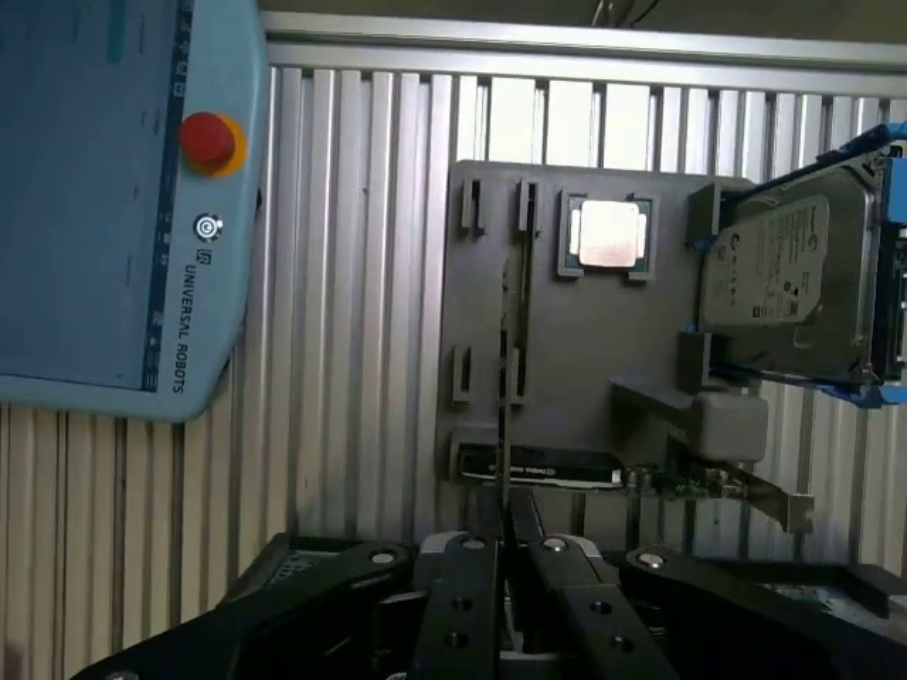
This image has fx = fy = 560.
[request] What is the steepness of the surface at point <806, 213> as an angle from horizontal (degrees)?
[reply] 89 degrees
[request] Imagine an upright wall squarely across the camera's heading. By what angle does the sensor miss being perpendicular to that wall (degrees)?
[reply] 2 degrees
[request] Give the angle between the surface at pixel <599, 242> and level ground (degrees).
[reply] 1 degree
